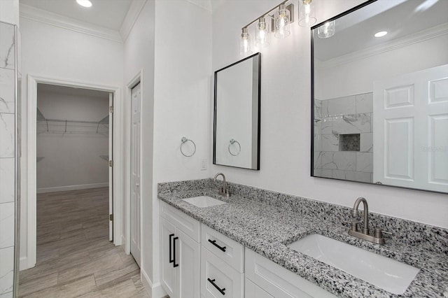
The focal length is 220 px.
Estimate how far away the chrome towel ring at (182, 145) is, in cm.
217.2
